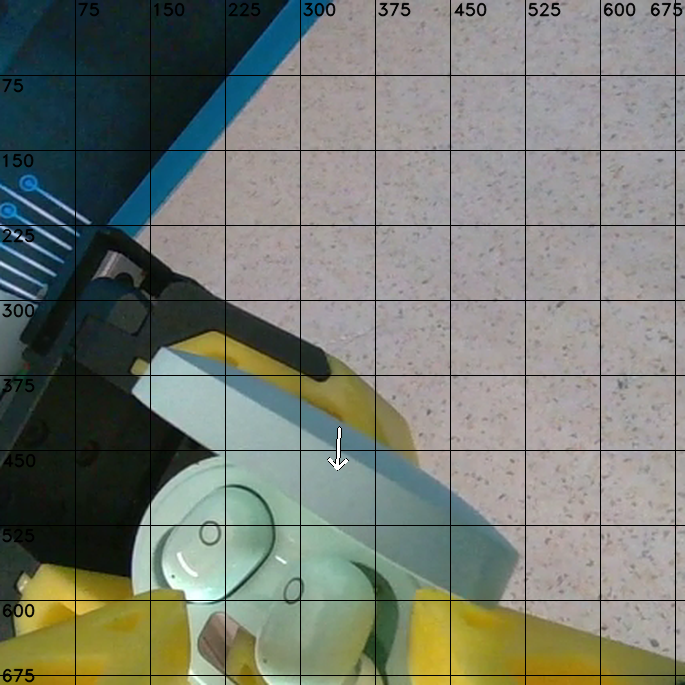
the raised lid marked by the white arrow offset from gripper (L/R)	Right: 0.5 cm.
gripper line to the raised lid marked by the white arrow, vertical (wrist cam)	Up: 2.7 cm.
